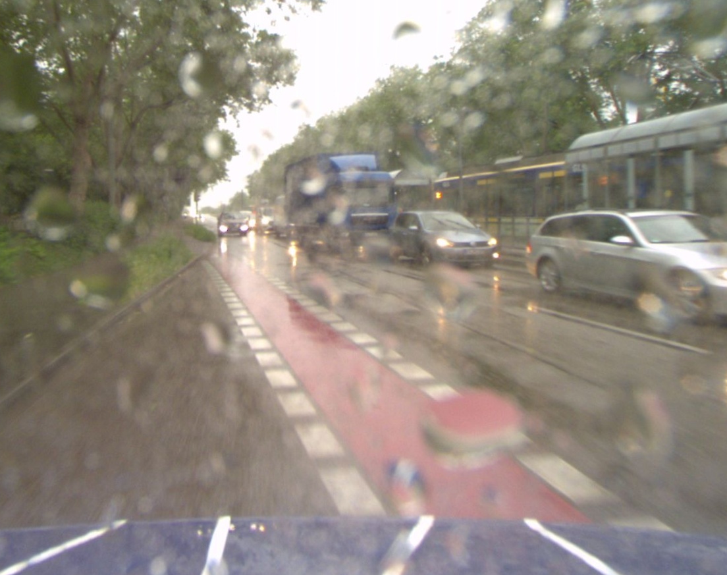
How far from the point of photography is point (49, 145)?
38.4 meters

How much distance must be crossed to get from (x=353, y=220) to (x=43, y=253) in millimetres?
10916

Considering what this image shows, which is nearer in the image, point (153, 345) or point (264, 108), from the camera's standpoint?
point (153, 345)

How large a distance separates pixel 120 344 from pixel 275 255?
14.8 metres

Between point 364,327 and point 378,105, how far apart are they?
72993 mm

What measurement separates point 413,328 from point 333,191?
14109mm

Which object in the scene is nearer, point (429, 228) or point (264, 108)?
point (429, 228)

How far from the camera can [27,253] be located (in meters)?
14.4

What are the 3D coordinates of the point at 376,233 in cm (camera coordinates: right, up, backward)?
(25, 196, -2208)

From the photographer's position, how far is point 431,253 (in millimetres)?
15919

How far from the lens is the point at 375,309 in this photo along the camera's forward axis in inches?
398

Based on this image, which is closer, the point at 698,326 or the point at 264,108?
the point at 698,326

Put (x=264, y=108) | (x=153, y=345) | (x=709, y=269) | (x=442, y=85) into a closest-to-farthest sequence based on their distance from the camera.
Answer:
(x=153, y=345) < (x=709, y=269) < (x=264, y=108) < (x=442, y=85)

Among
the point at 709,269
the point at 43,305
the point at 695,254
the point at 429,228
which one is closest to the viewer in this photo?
the point at 709,269

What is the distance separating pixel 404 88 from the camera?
75.5 m

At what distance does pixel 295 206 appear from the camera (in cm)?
2865

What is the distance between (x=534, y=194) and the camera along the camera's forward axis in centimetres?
2184

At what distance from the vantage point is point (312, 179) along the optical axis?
2493 centimetres

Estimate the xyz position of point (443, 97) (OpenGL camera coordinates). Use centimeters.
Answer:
(657, 1706, -5534)

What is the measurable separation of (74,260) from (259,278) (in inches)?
258

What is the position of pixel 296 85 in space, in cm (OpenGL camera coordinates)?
(-336, 970, -2818)

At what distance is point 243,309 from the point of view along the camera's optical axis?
33.6ft

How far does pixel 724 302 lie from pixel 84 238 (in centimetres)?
1736
